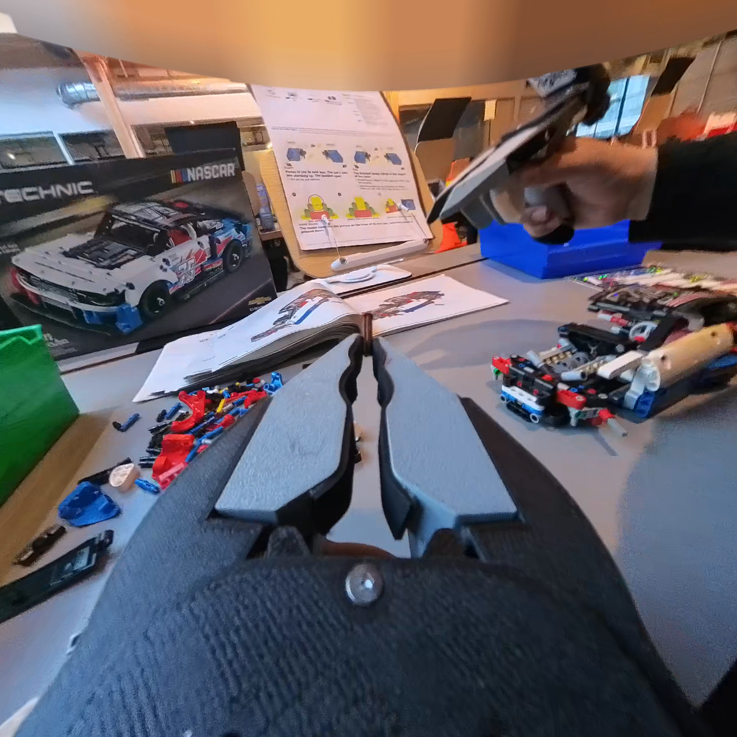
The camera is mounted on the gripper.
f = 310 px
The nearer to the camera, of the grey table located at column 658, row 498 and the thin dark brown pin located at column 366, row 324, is the thin dark brown pin.
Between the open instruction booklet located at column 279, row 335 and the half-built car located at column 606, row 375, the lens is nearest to the half-built car.
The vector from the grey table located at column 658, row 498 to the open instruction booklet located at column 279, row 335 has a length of 36 centimeters.
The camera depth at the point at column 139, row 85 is 481 centimeters.
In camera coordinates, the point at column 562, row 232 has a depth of 33 centimeters.
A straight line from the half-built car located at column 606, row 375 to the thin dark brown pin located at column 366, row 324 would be 19 centimeters long.
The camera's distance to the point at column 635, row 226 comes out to 31 centimeters.
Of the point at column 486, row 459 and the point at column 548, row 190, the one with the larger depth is the point at column 548, row 190.
